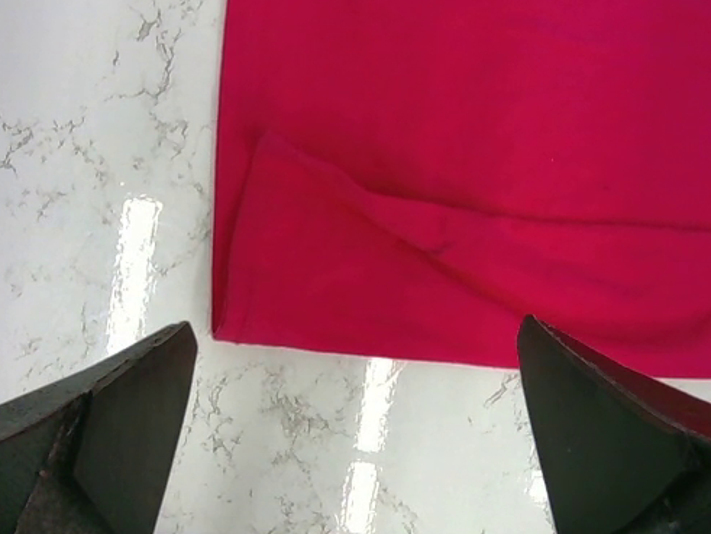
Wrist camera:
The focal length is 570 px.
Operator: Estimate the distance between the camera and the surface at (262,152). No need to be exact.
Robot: Approximately 31 cm.
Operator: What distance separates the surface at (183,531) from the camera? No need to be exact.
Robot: Approximately 33 cm.
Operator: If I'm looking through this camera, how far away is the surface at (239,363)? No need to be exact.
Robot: Approximately 32 cm.
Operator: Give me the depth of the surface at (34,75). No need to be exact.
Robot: Approximately 29 cm.
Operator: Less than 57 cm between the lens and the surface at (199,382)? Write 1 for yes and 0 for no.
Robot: 1
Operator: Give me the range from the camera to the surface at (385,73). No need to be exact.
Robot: Approximately 33 cm.
